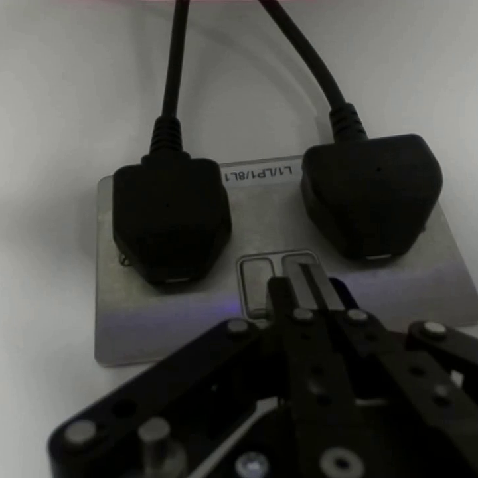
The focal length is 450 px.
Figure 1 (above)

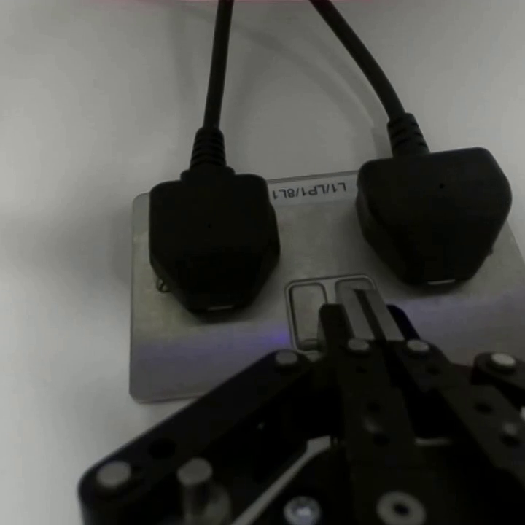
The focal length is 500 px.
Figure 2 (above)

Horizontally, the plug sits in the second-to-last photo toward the right.
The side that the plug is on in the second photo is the right.
